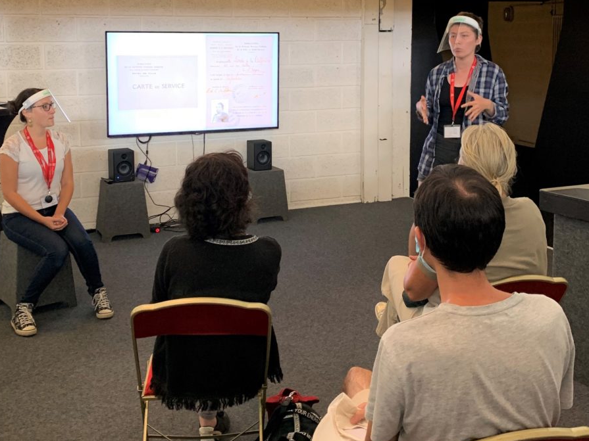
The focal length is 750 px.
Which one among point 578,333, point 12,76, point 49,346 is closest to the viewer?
point 578,333

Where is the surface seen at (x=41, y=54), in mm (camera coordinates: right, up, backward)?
(-1814, 1191, -5415)

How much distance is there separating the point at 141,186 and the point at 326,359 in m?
2.63

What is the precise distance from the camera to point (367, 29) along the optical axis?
6.38 m

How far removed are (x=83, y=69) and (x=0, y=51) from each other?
0.57m

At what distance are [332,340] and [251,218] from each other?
4.68ft

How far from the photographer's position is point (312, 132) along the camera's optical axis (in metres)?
6.40

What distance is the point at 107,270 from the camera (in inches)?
190

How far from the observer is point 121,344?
362 centimetres

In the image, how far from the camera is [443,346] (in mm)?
1308

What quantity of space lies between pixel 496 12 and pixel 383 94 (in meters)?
2.67

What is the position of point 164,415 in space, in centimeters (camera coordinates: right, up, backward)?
(-50, -76, -291)

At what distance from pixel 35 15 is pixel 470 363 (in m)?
4.87

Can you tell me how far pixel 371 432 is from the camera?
1.43m

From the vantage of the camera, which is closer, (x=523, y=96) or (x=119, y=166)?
(x=119, y=166)

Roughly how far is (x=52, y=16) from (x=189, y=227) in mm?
3729

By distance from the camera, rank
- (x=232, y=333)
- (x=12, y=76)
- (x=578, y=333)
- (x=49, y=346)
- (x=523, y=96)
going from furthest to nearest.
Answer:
1. (x=523, y=96)
2. (x=12, y=76)
3. (x=49, y=346)
4. (x=578, y=333)
5. (x=232, y=333)

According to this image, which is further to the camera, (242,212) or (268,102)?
(268,102)

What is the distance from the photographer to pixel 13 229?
388cm

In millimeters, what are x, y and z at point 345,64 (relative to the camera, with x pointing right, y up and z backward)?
(440, 1335, -6407)

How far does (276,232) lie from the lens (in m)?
5.71

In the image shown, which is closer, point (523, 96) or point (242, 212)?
point (242, 212)

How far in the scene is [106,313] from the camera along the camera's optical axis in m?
3.95
